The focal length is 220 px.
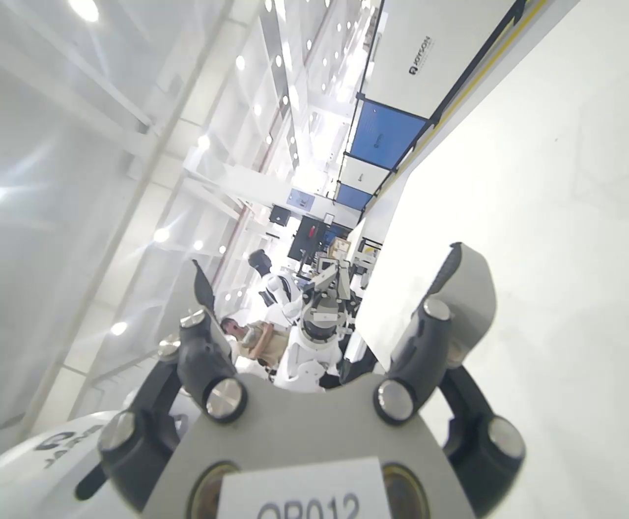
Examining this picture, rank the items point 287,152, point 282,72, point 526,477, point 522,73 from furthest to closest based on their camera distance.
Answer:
1. point 287,152
2. point 282,72
3. point 522,73
4. point 526,477

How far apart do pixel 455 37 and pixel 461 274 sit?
2328 mm

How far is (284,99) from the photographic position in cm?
510.6

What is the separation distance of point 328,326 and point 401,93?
2536 mm

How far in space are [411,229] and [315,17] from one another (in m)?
6.368

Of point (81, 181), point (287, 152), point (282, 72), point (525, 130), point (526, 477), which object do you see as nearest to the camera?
point (526, 477)

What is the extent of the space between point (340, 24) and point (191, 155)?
4.582 metres

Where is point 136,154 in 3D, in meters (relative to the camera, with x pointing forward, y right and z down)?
(3.183, -2.790, -1.313)

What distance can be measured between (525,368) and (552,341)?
1.29 inches

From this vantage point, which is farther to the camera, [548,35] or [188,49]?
[188,49]

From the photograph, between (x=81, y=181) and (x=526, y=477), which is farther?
(x=81, y=181)

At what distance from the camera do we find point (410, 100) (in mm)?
2204

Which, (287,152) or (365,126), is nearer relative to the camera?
(365,126)

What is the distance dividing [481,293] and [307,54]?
6.610 m

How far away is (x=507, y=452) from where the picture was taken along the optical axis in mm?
59

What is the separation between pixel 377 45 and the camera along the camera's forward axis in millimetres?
1847

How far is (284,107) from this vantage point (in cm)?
523.2

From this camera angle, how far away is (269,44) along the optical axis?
413.1 centimetres

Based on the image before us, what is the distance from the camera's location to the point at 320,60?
16.849ft

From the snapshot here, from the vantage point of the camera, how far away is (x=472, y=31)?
1.537m

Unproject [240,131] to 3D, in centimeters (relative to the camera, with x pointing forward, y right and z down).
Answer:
(438.7, -177.3, -226.8)

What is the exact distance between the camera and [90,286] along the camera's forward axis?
3.244 metres

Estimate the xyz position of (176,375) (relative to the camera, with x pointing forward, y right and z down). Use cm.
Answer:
(7.8, -5.4, 4.7)
